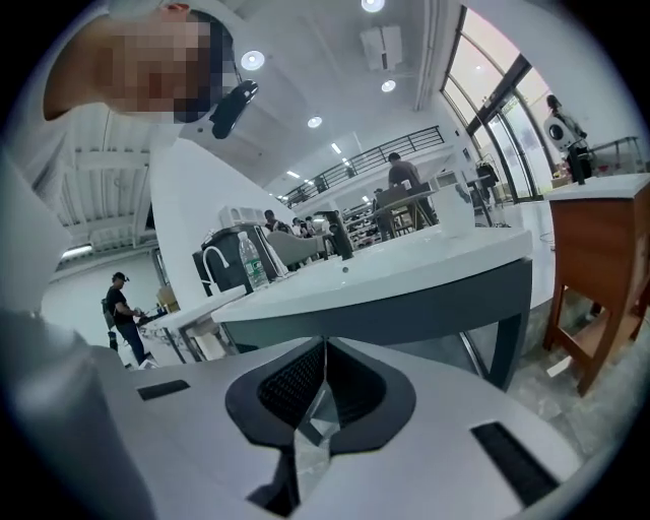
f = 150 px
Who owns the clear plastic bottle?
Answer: I can't tell from the photo who owns the bottle.
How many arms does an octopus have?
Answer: An octopus has eight arms.
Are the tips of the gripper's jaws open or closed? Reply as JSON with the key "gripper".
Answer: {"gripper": "closed"}
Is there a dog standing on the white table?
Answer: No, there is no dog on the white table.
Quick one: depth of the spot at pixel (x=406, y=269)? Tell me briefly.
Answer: 0.171 m from the camera.
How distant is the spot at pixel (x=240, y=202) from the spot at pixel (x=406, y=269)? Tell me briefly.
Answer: About 3.542 m.
